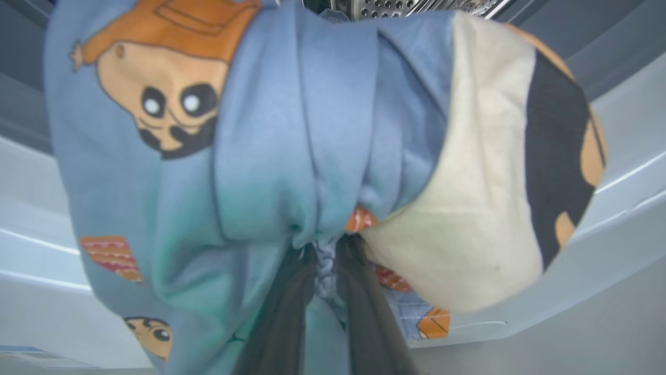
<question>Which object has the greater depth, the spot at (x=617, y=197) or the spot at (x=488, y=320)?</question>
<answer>the spot at (x=488, y=320)</answer>
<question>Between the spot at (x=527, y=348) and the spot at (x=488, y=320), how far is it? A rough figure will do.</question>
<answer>approximately 158 millimetres</answer>
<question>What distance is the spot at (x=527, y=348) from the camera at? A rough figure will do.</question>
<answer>approximately 349 millimetres</answer>
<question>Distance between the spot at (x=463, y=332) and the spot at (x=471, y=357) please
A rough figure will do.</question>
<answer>approximately 80 millimetres</answer>
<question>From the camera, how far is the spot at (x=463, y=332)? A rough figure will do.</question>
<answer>approximately 297 millimetres</answer>
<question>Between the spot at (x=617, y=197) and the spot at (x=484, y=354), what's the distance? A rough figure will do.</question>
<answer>approximately 320 millimetres</answer>
